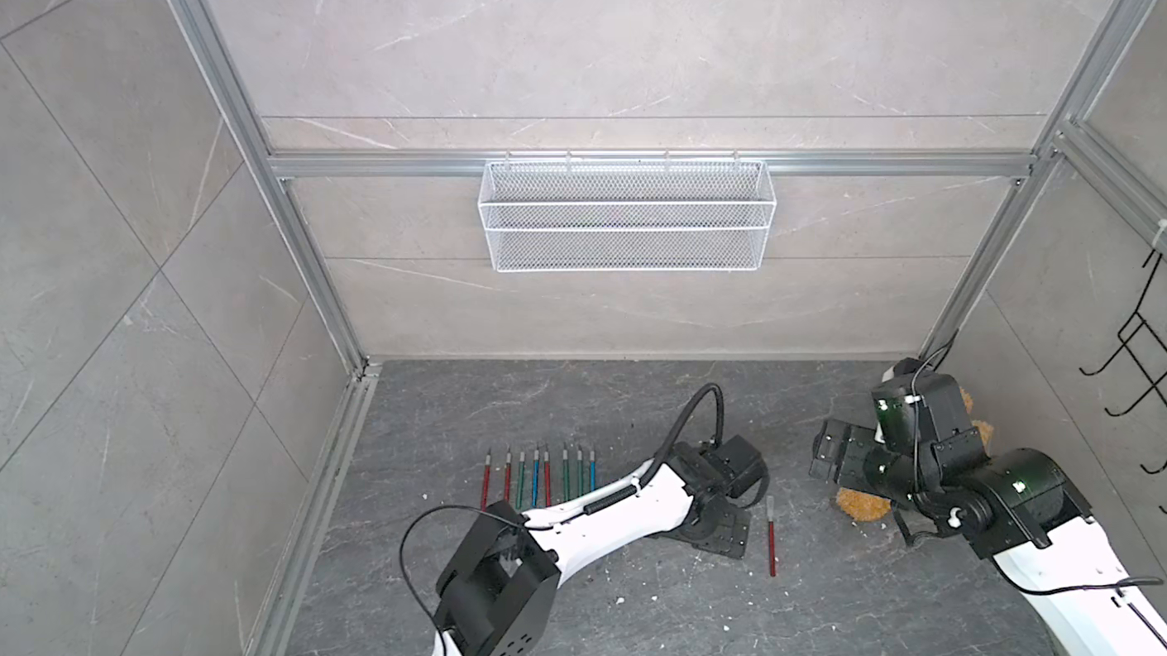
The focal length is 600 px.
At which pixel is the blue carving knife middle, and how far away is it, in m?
(537, 471), 1.059 m
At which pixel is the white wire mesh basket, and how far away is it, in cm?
(533, 222), 90.2 cm
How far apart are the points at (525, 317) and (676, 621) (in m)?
0.639
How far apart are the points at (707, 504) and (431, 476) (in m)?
0.592
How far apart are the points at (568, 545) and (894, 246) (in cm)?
86.8
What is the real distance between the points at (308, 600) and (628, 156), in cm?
83.5
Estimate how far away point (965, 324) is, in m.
1.180
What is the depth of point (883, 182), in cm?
98.1
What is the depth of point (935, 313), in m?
1.202
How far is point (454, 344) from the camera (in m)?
1.250
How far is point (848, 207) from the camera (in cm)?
101.0
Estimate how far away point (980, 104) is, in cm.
89.1
